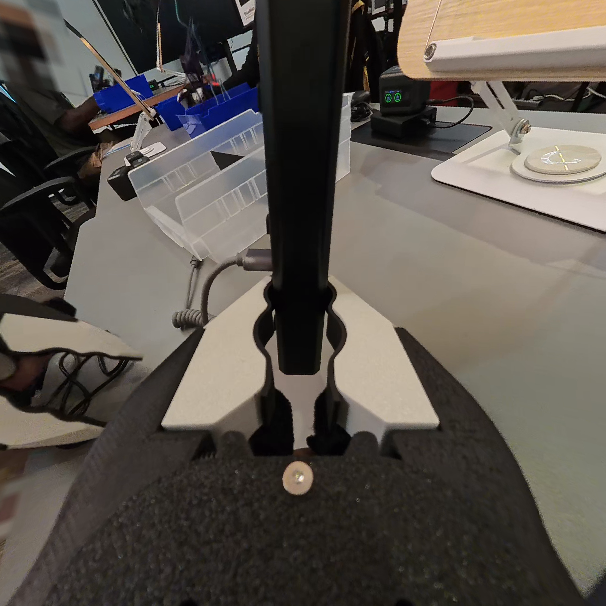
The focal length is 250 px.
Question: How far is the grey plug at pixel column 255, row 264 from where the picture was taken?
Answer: Approximately 13.7 centimeters.

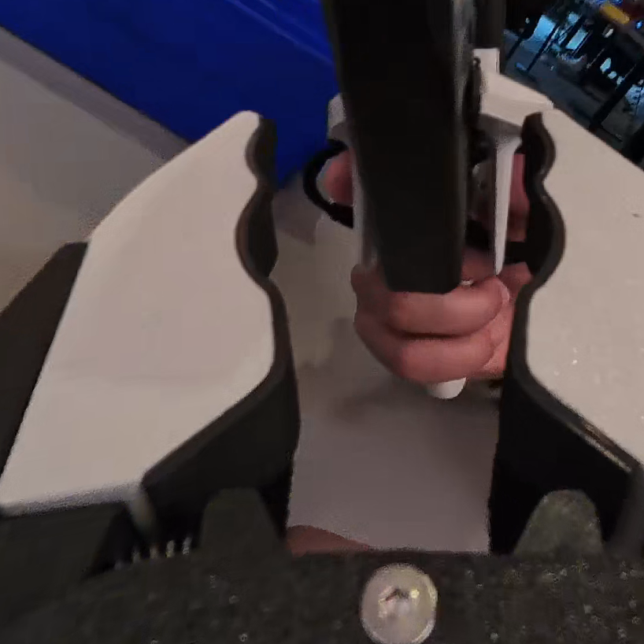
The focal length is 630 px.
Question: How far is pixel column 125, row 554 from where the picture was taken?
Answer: Approximately 7.1 centimeters.

